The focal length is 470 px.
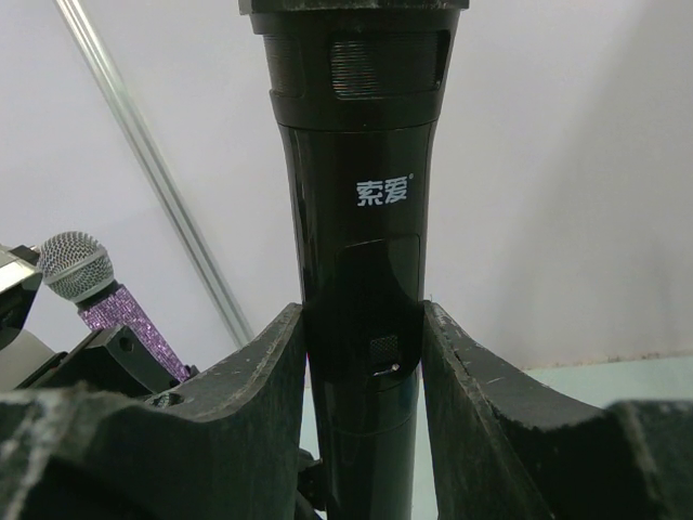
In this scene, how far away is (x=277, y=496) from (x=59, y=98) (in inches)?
34.63

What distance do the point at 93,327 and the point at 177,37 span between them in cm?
57.0

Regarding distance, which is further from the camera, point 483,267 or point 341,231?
point 483,267

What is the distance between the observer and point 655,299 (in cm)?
61.4

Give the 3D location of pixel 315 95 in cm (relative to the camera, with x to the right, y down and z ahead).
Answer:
(-0.6, -3.4, 9.8)

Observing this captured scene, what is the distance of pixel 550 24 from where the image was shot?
539mm

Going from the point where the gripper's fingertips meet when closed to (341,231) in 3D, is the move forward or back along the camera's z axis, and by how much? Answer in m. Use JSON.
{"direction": "back", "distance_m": 0.037}

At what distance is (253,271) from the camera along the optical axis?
0.906 metres

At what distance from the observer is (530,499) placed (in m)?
0.055

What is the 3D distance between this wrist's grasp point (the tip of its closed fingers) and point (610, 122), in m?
0.546

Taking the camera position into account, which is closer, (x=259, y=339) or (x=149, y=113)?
(x=259, y=339)

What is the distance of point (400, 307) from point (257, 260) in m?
0.788

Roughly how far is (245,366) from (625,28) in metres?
0.606

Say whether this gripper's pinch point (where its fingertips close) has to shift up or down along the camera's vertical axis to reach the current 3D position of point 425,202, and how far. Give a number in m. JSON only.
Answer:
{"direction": "up", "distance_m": 0.033}

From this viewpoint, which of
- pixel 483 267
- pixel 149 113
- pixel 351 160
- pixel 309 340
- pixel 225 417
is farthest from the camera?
pixel 149 113

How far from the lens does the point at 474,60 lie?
1.931 ft

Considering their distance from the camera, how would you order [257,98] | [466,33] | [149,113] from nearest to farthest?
[466,33], [257,98], [149,113]

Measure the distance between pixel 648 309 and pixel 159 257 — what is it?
80.4 centimetres

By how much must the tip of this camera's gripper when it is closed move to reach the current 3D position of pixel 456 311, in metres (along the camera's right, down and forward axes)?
(0.173, 0.066, 0.601)

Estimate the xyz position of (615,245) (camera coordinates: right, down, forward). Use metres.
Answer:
(0.362, -0.020, 0.609)

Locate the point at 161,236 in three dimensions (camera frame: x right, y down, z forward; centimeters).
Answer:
(-34.5, -4.4, 88.5)

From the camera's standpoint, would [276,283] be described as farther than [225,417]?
Yes

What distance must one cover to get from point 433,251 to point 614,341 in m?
0.295

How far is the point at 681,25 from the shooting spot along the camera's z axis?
488mm

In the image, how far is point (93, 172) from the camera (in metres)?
0.798

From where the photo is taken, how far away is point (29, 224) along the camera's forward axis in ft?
2.309

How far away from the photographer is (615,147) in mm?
561
